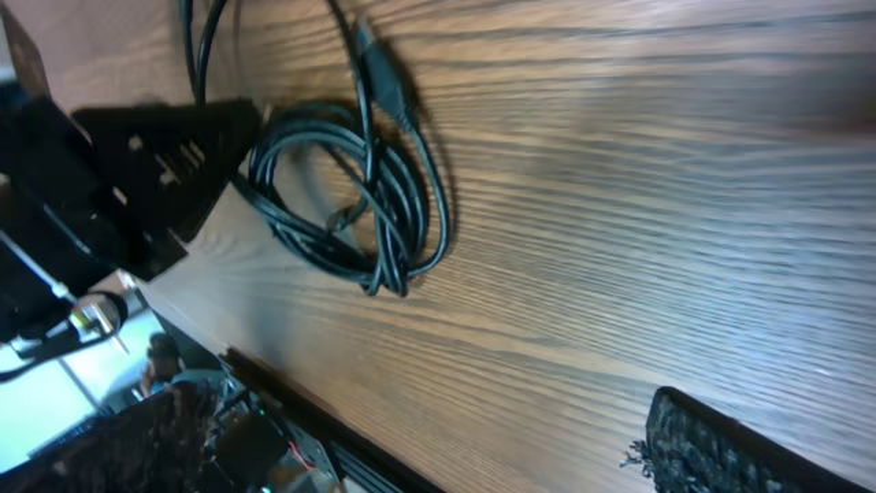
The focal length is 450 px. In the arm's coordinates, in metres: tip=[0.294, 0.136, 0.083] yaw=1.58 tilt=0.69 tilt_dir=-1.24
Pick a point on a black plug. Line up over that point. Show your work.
Black plug: pixel (393, 91)
Where the gripper would land: (600, 220)
Offset right in the picture ~ -0.091 m
Offset up in the picture ~ 0.029 m
Picture right, in the arm's axes = (cos(yaw), sin(yaw)) = (cos(1.58), sin(1.58)) = (-0.009, 1.000)
Picture up, in the arm's axes = (-sin(yaw), cos(yaw)) = (-1.000, -0.009)
Move = offset right * picture right + offset up * picture up = -0.091 * (-0.009, 1.000) + 0.029 * (-1.000, -0.009) = (-0.028, -0.091) m
Target = tip + move = (0.294, 0.136) + (-0.028, -0.091) = (0.266, 0.045) m
Distance to move = sqrt((-0.028)**2 + (-0.091)**2) = 0.095 m
Already lined up (within 0.02 m)? 0.095 >= 0.02, so no
